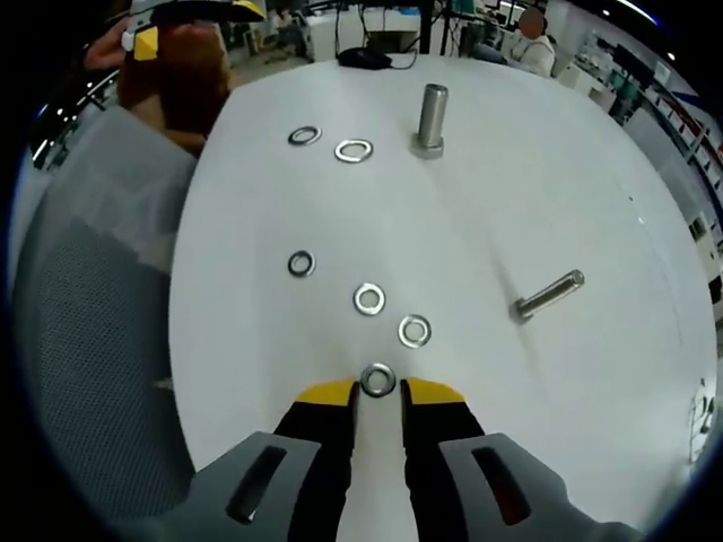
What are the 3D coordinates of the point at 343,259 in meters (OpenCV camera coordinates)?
(-0.018, -0.011, 0.154)

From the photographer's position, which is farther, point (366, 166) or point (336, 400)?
point (366, 166)

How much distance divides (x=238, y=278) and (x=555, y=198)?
287 mm

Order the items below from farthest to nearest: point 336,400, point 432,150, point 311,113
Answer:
point 311,113
point 432,150
point 336,400

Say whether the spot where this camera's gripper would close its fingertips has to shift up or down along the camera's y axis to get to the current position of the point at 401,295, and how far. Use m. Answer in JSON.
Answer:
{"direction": "up", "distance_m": 0.050}

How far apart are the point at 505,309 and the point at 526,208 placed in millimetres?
99

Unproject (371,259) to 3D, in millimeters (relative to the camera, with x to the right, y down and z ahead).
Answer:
(0, -11, 154)

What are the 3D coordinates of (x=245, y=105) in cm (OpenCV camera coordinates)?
(-20.2, -27.4, 27.3)

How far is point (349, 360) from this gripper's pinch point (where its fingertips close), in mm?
21

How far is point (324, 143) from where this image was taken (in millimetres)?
206

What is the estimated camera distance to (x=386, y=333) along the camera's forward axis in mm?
135

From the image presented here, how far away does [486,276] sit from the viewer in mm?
146

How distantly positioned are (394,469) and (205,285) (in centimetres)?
18.0

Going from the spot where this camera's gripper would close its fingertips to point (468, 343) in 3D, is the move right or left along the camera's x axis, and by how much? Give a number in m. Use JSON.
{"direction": "right", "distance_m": 0.053}

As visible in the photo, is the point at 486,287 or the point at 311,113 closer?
the point at 486,287

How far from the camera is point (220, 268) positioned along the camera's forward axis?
0.511 feet

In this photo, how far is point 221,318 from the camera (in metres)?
0.140

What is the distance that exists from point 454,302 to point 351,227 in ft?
0.278

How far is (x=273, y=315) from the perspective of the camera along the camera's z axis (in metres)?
0.141

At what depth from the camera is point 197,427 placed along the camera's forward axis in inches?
4.28

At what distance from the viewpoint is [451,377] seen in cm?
12.3

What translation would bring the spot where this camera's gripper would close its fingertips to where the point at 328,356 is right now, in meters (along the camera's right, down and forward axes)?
(-0.029, -0.016, 0.005)

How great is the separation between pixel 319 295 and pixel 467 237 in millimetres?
108

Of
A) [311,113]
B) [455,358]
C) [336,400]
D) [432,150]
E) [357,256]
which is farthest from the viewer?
[311,113]

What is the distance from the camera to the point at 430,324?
0.445ft

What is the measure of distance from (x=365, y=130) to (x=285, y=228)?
0.445ft

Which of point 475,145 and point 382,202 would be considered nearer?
point 382,202
